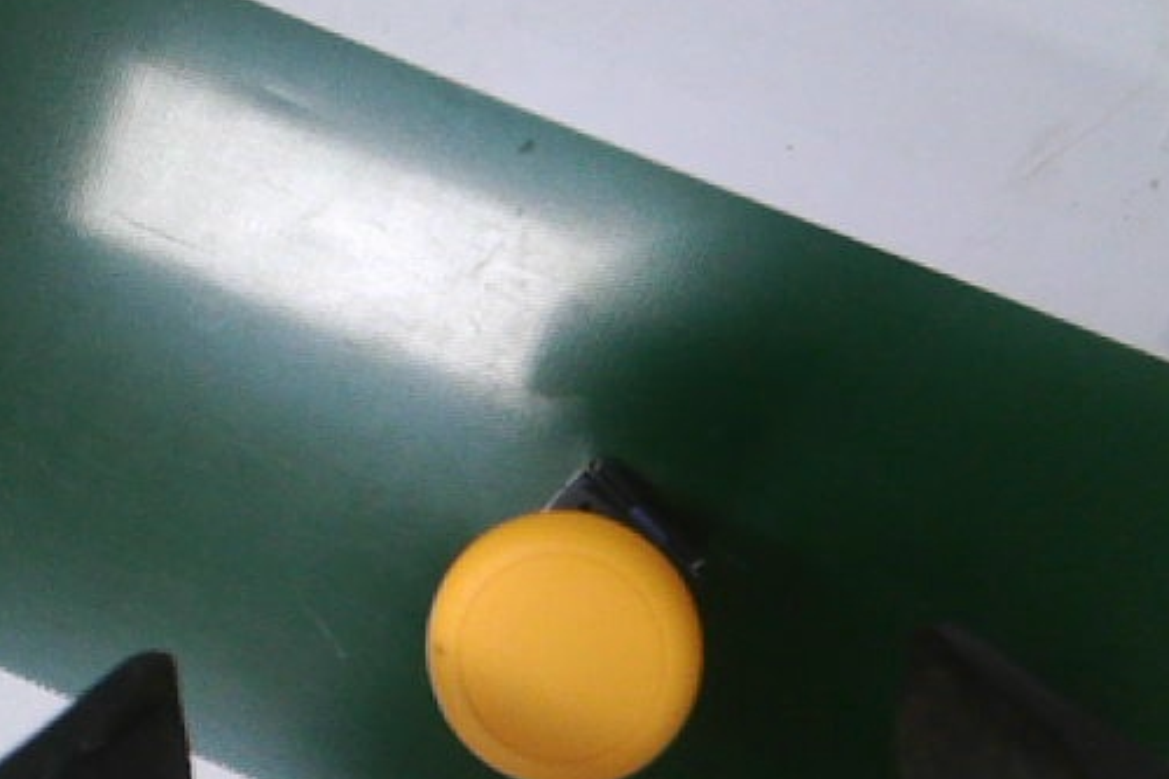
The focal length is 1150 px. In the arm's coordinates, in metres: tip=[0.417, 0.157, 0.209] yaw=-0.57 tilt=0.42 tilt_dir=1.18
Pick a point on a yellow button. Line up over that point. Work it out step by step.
Yellow button: at (564, 635)
Going straight down, the gripper lands at: (576, 688)
Offset right in the image ≈ -0.002 m
Offset up in the image ≈ 0.006 m
Image right, in the arm's axes = (cos(yaw), sin(yaw)) = (cos(-0.57), sin(-0.57)) = (0.842, -0.540)
Image up, in the arm's axes = (-sin(yaw), cos(yaw)) = (0.540, 0.842)
Move = offset right × image right + offset up × image up = -0.002 × (0.842, -0.540) + 0.006 × (0.540, 0.842) = (0.002, 0.006) m
New position = tip + move = (0.417, 0.157) + (0.002, 0.006) = (0.419, 0.163) m
Distance to move = √(0.002² + 0.006²) = 0.006 m
Lined up before moving (within 0.02 m)? 0.006 < 0.02, so yes
